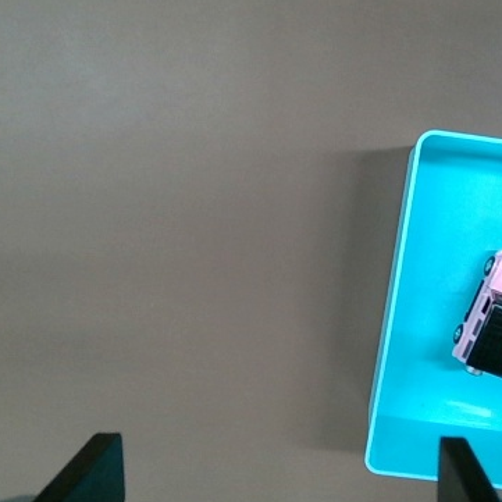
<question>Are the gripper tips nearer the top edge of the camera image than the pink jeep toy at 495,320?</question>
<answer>No.</answer>
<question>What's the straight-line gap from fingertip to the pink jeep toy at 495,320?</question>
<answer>41 centimeters in a straight line.</answer>
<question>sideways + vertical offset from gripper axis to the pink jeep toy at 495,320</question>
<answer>It's 19 centimeters to the right and 5 centimeters down in the gripper's frame.</answer>
